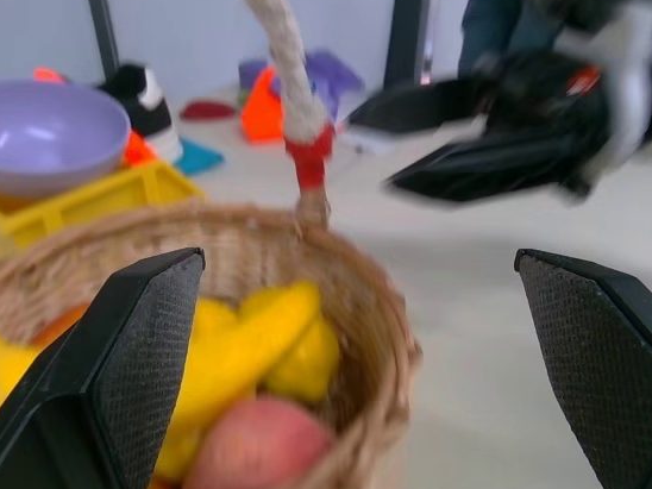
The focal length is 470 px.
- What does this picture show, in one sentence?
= A wrist-camera view of a wicker basket of yellow and reddish produce-like items on a light table, with a second robot gripper nearby.
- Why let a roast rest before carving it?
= Resting lets the juices settle so less runs out when you cut it.
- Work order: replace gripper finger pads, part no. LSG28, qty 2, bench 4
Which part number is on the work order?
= LSG28
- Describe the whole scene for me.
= A wicker basket with yellow and reddish fruit-like items sits on a pale table, seen between two dark gripper fingers. Behind it are a purple bowl, a yellow bin and some colourful objects, including orange and blue ones. Another black gripper reaches in from the upper right.
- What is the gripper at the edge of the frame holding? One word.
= Nothing
- the spot at pixel (43, 219) vs the point @ (254, 450), which is further away
= spot at pixel (43, 219)
- Tell me if the spot at pixel (621, 116) is beyond 10 cm from the camera. Write 1 for yes and 0 for no.
= 1
